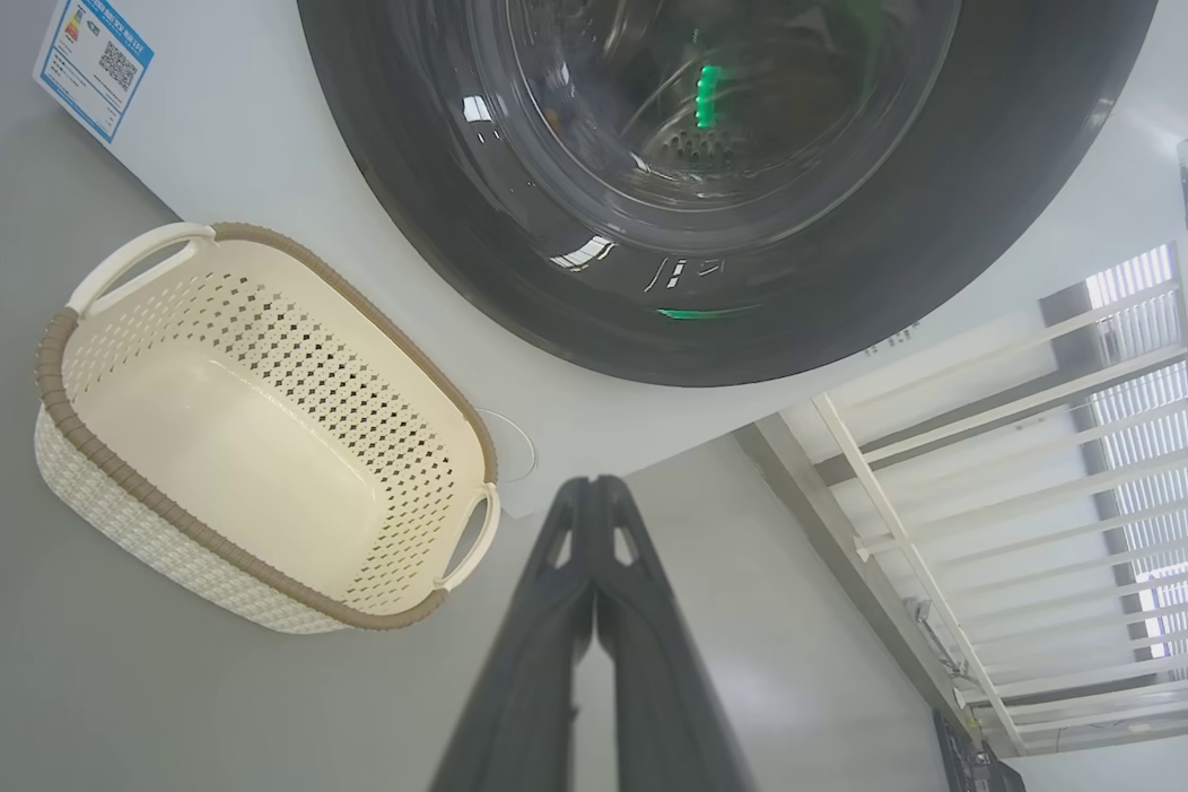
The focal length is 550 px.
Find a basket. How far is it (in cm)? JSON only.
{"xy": [264, 447], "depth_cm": 46.3}
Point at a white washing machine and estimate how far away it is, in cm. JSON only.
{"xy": [671, 201], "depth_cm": 39.3}
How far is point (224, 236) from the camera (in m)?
0.36
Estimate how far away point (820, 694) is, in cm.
116.9
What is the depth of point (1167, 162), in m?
0.31
